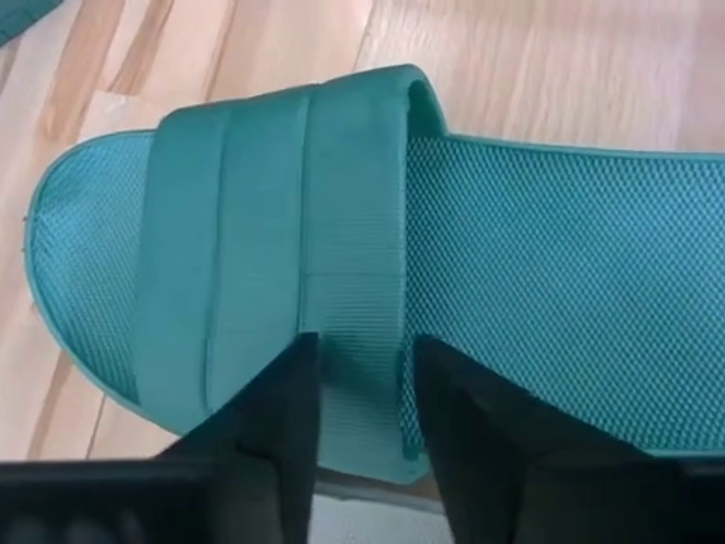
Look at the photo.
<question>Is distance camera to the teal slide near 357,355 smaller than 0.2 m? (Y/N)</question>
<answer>Y.</answer>
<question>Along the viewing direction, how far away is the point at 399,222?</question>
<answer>0.11 m.</answer>
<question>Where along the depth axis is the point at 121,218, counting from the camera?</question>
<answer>0.16 m.</answer>
